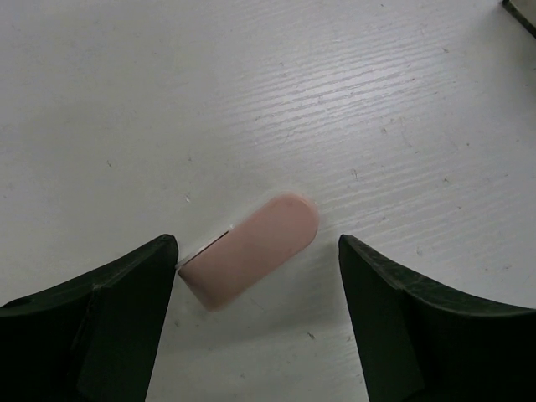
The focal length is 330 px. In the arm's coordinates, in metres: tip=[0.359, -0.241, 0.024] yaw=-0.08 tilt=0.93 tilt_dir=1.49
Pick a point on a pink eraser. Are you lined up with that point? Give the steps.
Pink eraser: at (281, 228)
Where the gripper would land if lowered vertically: (257, 241)
Gap right in the image ≈ 0.009 m
Gap up in the image ≈ 0.007 m
Image right, in the arm's axes = (cos(yaw), sin(yaw)) = (cos(-0.08), sin(-0.08)) = (0.997, -0.080)
Image up, in the arm's axes = (-sin(yaw), cos(yaw)) = (0.080, 0.997)
Move = gap right × image right + gap up × image up = 0.009 × (0.997, -0.080) + 0.007 × (0.080, 0.997) = (0.010, 0.006) m
New position = tip + move = (0.359, -0.241) + (0.010, 0.006) = (0.369, -0.235) m
Distance to move = √(0.010² + 0.006²) = 0.012 m
Lined up (within 0.02 m)? 0.012 < 0.02, so yes
